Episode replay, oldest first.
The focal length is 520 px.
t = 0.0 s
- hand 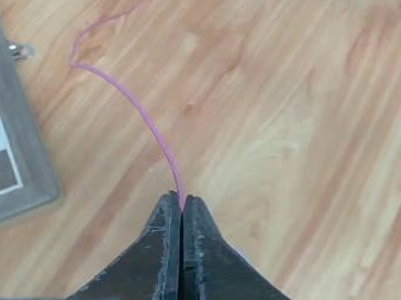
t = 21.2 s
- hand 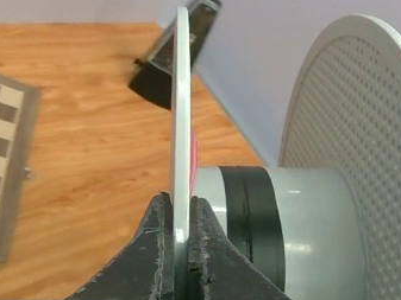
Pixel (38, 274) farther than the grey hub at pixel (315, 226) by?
43 cm
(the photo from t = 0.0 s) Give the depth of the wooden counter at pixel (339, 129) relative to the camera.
44 cm
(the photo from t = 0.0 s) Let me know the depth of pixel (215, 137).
43 cm
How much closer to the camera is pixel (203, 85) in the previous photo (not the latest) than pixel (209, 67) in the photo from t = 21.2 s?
67 cm
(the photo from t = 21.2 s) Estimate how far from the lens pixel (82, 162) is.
74 cm
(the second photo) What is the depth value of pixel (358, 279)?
16 cm
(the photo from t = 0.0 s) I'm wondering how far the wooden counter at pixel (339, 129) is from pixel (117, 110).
19 cm
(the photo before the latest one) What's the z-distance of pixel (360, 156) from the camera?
43 cm
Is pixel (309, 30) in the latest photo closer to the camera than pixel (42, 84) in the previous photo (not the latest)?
No
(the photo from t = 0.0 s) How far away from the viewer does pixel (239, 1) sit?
48 cm
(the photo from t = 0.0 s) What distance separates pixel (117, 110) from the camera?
43 cm
